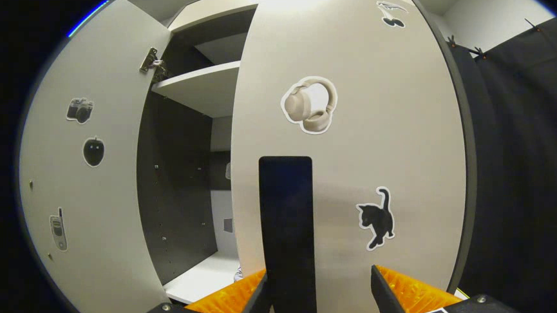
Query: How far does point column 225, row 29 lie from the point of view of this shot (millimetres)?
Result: 357
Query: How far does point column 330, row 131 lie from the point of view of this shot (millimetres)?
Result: 160
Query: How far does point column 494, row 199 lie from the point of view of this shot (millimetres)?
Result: 429
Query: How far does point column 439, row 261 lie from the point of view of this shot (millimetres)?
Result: 134
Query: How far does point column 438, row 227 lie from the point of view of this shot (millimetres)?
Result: 140
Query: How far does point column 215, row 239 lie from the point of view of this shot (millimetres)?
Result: 519
